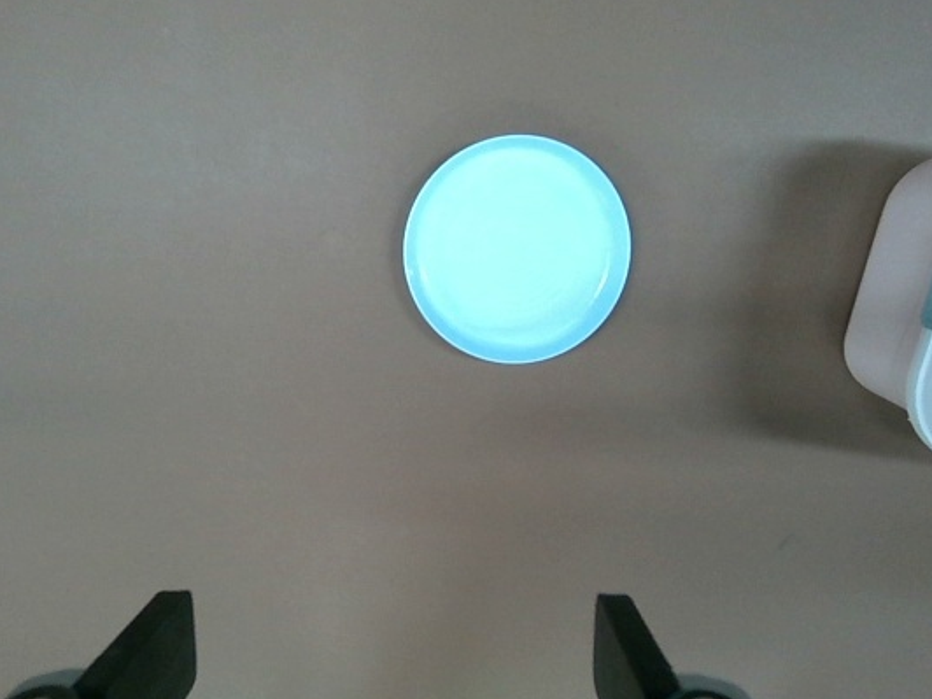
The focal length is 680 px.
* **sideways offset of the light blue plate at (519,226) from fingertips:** right: 8 centimeters
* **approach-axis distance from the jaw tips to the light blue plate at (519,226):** 41 centimeters
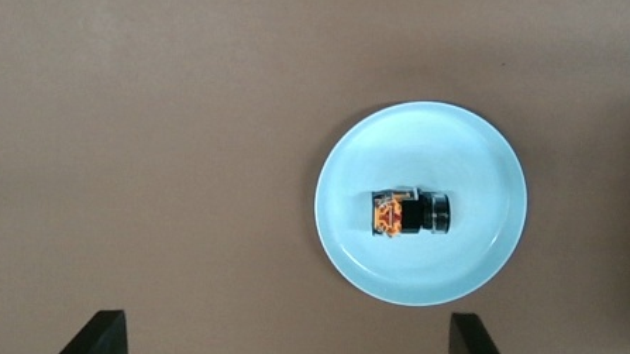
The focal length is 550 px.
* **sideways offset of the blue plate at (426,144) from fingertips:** right: 10 centimeters
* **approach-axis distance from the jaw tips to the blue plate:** 32 centimeters
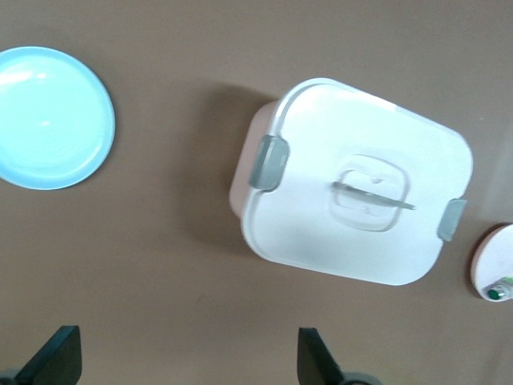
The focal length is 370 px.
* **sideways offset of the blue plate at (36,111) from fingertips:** left: 22 centimeters
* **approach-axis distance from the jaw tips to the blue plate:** 34 centimeters
